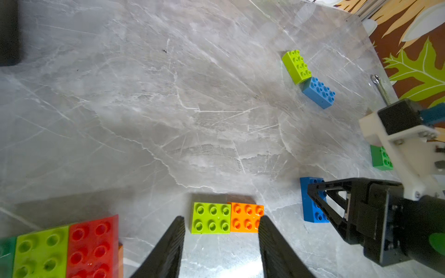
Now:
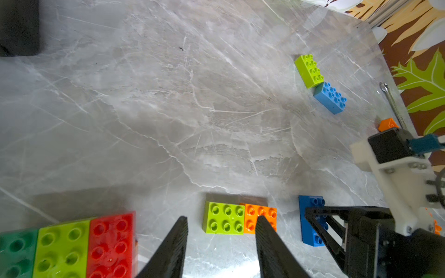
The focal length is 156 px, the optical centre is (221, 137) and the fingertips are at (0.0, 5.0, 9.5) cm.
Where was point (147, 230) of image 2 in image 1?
[132, 233]
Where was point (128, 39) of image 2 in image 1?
[110, 44]
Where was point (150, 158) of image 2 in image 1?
[135, 162]
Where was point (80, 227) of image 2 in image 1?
[58, 233]
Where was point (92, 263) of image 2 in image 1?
[71, 268]
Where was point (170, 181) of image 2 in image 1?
[155, 184]
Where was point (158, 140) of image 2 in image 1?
[142, 144]
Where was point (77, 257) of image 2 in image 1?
[55, 263]
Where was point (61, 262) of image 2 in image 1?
[39, 268]
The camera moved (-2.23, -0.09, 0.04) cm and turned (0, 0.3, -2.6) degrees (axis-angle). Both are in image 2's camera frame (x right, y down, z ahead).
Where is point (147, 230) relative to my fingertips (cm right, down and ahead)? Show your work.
In image 1: (132, 233)
Lens distortion: small
Without the rotation = (132, 233) rotated by (0, -0.3, 2.6) degrees = (127, 229)
Disparity in x = 127 - 147 = -20 px
Pixels from centre = 127 - 221 = -94 px
Depth = (focal length × move right - pixels from centre × move ahead) / disparity = (156 × (-2.23) - (-94) × 0.04) / (-20) = (-347.88 - (-3.76)) / (-20) = -344.12 / (-20) = 17.2 cm
Right of the camera ≈ -8.1 cm
Down from the camera ≈ 9.7 cm
From the fingertips = (right, down, depth) - fingertips = (-8.1, 9.7, 17.2) - (0.0, 5.0, 9.5) = (-8.1, 4.7, 7.7) cm
If I closed now, would that point be between the fingertips? no
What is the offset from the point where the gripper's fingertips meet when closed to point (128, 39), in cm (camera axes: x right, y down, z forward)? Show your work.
In image 1: (110, 44)
Lens distortion: small
Without the rotation = (110, 44) rotated by (0, -0.3, 2.6) degrees = (113, 39)
Disparity in x = 113 - 128 = -15 px
Pixels from centre = 113 - 221 = -108 px
Depth = (focal length × move right - pixels from centre × move ahead) / disparity = (156 × (-2.23) - (-108) × 0.04) / (-15) = (-347.88 - (-4.32)) / (-15) = -343.56 / (-15) = 22.9 cm
Right of the camera ≈ -13.7 cm
Down from the camera ≈ -13.5 cm
From the fingertips = (right, down, depth) - fingertips = (-13.7, -13.5, 22.9) - (0.0, 5.0, 9.5) = (-13.7, -18.5, 13.4) cm
If I closed now, would that point be between the fingertips? no
